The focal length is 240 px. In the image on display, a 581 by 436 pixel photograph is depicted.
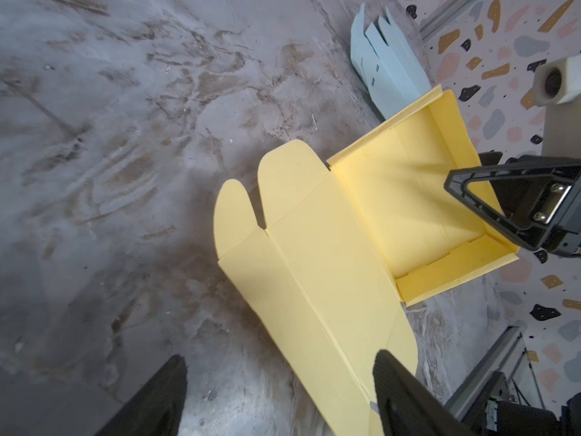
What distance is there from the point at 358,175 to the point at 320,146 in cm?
4.8

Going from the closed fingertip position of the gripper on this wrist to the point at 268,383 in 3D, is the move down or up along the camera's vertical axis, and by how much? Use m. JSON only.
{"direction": "down", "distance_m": 0.046}

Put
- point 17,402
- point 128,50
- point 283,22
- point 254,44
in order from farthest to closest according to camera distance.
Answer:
point 283,22
point 254,44
point 128,50
point 17,402

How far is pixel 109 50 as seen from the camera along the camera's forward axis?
147 millimetres

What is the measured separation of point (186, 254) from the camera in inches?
5.66

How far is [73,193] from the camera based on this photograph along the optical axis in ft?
0.383

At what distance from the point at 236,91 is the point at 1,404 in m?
0.212

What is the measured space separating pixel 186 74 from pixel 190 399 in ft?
0.638

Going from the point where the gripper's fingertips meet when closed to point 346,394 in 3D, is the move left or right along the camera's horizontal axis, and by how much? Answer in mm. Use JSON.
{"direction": "right", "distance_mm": 40}

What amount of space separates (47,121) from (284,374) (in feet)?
0.626

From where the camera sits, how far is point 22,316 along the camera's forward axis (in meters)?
0.095

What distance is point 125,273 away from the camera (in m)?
0.122

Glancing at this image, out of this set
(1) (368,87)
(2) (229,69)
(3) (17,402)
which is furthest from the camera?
(1) (368,87)

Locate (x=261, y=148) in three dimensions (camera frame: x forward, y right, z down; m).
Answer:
(0.205, -0.024, -0.053)

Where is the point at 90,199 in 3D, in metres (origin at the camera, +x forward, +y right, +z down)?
(0.120, -0.102, -0.009)

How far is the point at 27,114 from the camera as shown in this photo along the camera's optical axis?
0.373 feet

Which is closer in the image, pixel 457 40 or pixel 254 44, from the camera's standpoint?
pixel 254 44

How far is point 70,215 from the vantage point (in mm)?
114

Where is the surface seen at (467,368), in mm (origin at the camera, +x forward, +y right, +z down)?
(348, 248, 198)

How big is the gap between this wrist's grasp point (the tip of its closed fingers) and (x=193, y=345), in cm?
6.6

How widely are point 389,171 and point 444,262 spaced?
0.103 meters

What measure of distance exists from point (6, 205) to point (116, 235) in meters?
0.042

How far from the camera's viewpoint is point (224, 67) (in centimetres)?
20.3

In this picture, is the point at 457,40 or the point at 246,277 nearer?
the point at 246,277

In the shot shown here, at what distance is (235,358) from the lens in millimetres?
146

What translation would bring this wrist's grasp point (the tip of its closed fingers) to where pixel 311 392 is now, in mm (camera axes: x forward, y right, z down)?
(45, 17, 38)

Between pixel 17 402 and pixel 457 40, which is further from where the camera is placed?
pixel 457 40
